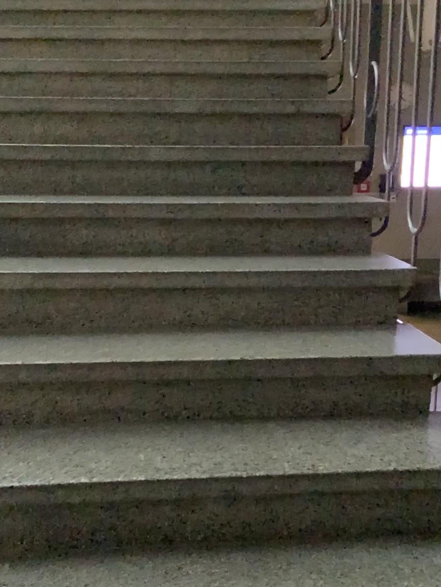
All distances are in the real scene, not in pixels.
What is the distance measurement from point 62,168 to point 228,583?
157 cm

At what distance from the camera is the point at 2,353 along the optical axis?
6.06ft

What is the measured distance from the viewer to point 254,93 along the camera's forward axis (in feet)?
9.91

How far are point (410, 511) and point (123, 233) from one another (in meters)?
1.20

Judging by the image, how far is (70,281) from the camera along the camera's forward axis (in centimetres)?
211

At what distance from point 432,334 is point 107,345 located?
85cm

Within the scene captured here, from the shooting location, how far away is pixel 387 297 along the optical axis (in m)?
2.17

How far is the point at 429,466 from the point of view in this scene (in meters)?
1.61

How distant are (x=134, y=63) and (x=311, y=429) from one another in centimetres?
195

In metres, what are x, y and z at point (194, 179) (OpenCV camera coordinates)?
(-0.08, -0.37, 2.60)

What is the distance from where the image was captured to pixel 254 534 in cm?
160

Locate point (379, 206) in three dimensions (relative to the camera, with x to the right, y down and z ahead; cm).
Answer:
(48, -26, 243)

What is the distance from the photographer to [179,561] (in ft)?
5.00

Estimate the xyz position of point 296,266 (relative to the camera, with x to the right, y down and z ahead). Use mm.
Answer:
(208, -72, 2193)

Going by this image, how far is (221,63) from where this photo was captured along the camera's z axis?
10.6 ft

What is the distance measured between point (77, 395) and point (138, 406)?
14 cm

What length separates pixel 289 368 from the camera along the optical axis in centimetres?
186
